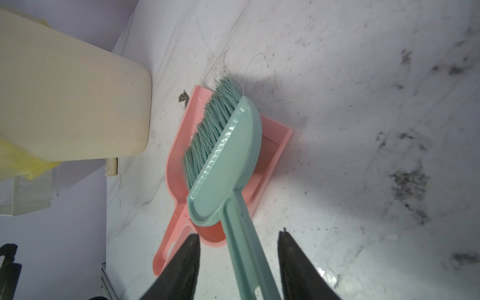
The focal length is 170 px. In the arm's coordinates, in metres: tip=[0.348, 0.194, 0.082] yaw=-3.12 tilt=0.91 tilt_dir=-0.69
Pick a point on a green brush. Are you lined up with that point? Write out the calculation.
Green brush: pixel (220, 156)
Going straight down, the gripper lands at: (235, 241)
Gap right in the picture ~ -0.051 m
Gap up in the picture ~ 0.045 m
Picture right, in the arm's axes = (cos(yaw), sin(yaw)) = (cos(-3.12), sin(-3.12)) = (-1.000, -0.022)
Picture up, in the arm's axes = (-sin(yaw), cos(yaw)) = (0.022, -1.000)
Move = gap right * picture right + gap up * picture up = -0.051 * (-1.000, -0.022) + 0.045 * (0.022, -1.000) = (0.052, -0.044) m
New position = tip + move = (0.348, 0.194) + (0.052, -0.044) = (0.400, 0.150) m
Length of the move = sqrt(0.052**2 + (-0.044)**2) = 0.068 m
Lined up (within 0.02 m)? 0.068 >= 0.02, so no
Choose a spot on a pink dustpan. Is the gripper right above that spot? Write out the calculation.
Pink dustpan: pixel (275, 132)
Going straight down, the gripper lands at: (235, 241)
Gap right in the picture ~ -0.008 m, after correcting for the viewing angle (in raw pixels, the point is right of the landing spot)
Gap up in the picture ~ 0.064 m
Picture right, in the arm's axes = (cos(yaw), sin(yaw)) = (cos(-3.12), sin(-3.12)) = (-1.000, -0.022)
Picture up, in the arm's axes = (-sin(yaw), cos(yaw)) = (0.022, -1.000)
Move = gap right * picture right + gap up * picture up = -0.008 * (-1.000, -0.022) + 0.064 * (0.022, -1.000) = (0.009, -0.064) m
New position = tip + move = (0.348, 0.194) + (0.009, -0.064) = (0.357, 0.130) m
Length of the move = sqrt(0.009**2 + (-0.064)**2) = 0.065 m
Lined up (within 0.02 m)? 0.065 >= 0.02, so no
